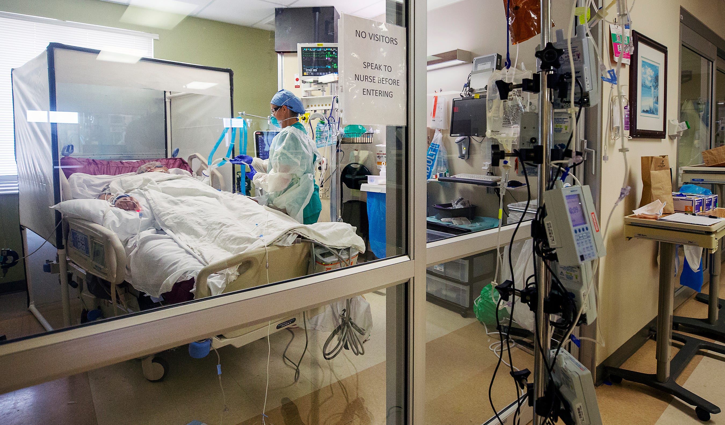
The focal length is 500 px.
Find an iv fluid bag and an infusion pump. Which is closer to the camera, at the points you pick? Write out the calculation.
Iv fluid bag: pixel (507, 108), depth ≈ 163.7 cm
Infusion pump: pixel (573, 225), depth ≈ 120.2 cm
Compare the depths: 120.2 < 163.7
Closer to the camera: infusion pump
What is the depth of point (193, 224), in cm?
119.5
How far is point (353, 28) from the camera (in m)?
1.30
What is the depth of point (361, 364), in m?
1.52
